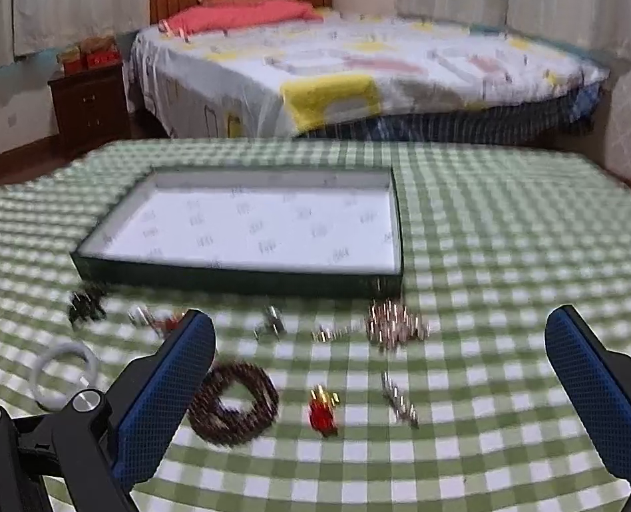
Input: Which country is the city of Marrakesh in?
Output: Morocco
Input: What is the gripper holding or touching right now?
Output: Nothing
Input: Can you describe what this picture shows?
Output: Several small pieces that look like jewelry lie in front of a shallow tray on a checkered tablecloth, with a bed and a nightstand in the background.
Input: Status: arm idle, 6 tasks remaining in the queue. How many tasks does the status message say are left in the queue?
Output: 6 tasks
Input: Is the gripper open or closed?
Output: The gripper is open.
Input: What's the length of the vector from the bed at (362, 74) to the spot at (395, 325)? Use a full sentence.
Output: distance from the bed at (362, 74) to the spot at (395, 325) is roughly 0.647 m
